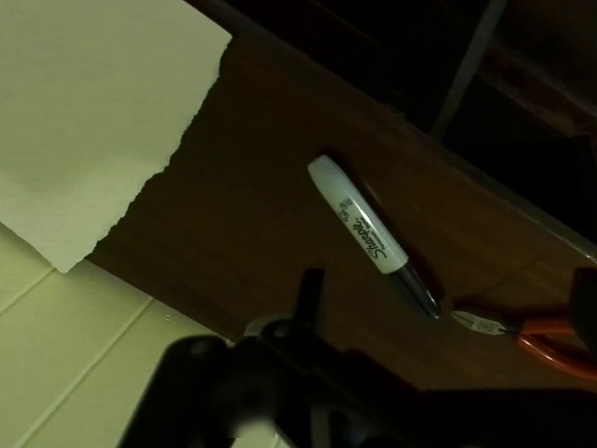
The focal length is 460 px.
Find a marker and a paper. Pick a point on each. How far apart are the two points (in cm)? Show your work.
Marker: pixel (339, 191), depth ≈ 27.0 cm
Paper: pixel (91, 72), depth ≈ 28.3 cm
Difference across the image ≈ 17.2 cm
Depth difference = 28.3 − 27.0 = 1.3 cm
Distance = √(difference across the image² + depth difference²) = √(17.2² + 1.3²) = 17.2 cm
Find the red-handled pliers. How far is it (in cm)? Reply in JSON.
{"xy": [483, 321], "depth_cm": 30.6}
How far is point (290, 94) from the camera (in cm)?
25.7
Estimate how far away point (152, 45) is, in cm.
25.9
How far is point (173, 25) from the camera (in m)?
0.25
